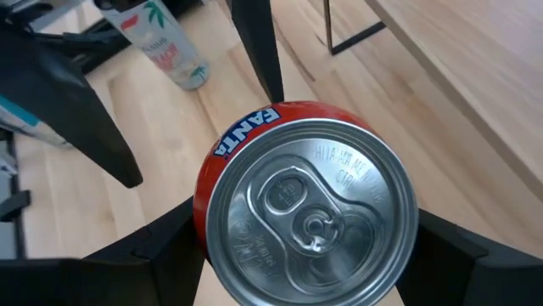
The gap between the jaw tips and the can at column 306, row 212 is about 3.7 centimetres.
